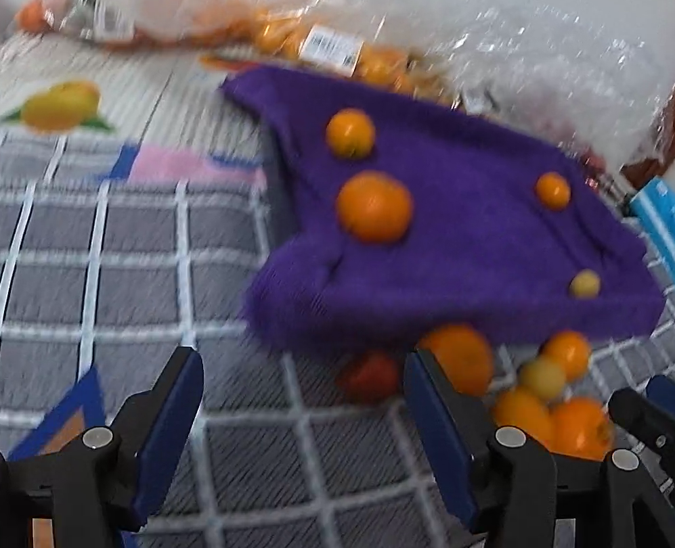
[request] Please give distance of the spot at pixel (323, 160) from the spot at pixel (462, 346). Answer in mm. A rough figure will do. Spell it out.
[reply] one hundred fifty-seven millimetres
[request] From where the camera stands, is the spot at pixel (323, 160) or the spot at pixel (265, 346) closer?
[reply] the spot at pixel (265, 346)
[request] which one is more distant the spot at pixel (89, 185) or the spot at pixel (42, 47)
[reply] the spot at pixel (42, 47)
